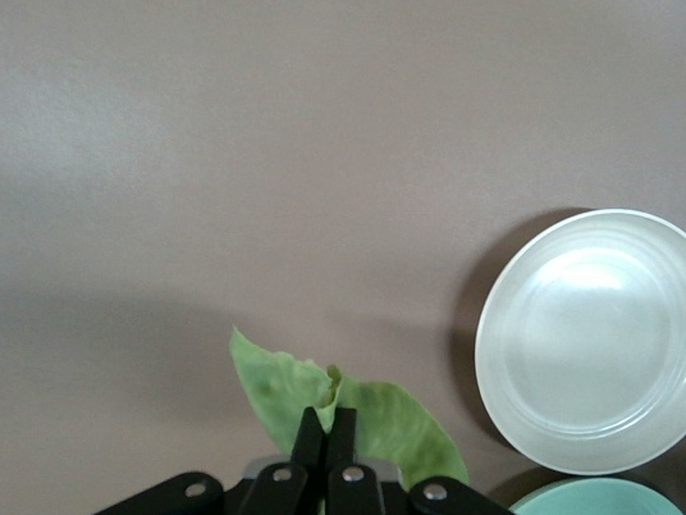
(1) How far is the spot at pixel <408, 454> away from the lettuce leaf at <383, 416>? Roughly is fine.
Solution: 14 mm.
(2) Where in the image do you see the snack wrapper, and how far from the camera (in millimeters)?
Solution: I can't spot any snack wrapper.
(3) The spot at pixel <406, 251> is how far from the camera? Roughly is fine.
Solution: 357 mm.
(4) Tell me the distance between the spot at pixel <640, 122> and the spot at pixel <227, 1>. Roughly is fine.
Solution: 306 mm.
